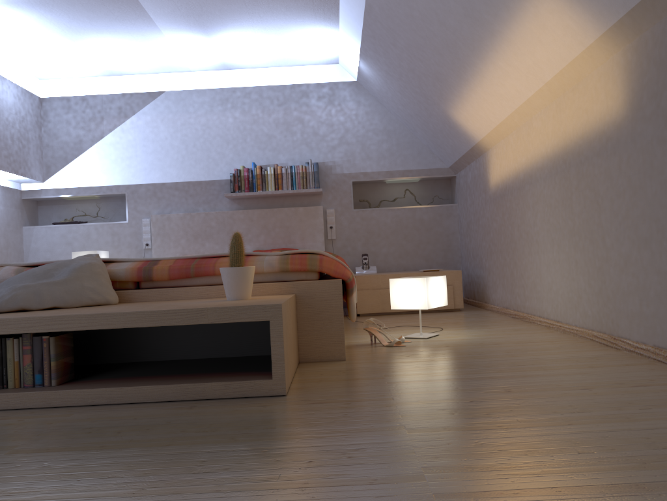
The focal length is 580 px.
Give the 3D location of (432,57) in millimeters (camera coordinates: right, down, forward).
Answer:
(657, -1281, 3844)

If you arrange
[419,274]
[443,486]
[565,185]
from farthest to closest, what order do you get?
[419,274] → [565,185] → [443,486]

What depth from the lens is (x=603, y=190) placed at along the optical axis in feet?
8.45

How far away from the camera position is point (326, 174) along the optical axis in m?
5.62

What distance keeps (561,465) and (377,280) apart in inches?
138

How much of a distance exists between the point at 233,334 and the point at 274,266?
0.38 metres

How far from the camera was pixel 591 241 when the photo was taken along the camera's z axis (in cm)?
272

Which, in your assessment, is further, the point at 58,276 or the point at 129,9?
the point at 129,9

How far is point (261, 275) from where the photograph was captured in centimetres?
270

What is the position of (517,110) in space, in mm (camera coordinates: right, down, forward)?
(1117, -848, 3505)

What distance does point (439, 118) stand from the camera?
185 inches

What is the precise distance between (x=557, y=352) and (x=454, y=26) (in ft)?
6.22

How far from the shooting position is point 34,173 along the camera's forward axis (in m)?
5.47

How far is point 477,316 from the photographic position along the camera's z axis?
4151mm

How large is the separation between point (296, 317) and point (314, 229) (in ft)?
9.91

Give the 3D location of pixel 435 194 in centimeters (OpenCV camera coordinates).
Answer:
(104, -57, 591)

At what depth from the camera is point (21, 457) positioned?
1.40 metres

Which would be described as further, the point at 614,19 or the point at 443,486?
the point at 614,19

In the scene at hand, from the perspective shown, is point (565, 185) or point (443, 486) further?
point (565, 185)

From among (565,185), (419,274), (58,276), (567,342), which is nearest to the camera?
(58,276)

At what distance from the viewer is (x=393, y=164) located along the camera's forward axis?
5.62 meters

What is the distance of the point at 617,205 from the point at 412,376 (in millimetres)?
1170

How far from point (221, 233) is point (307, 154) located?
3.73 ft
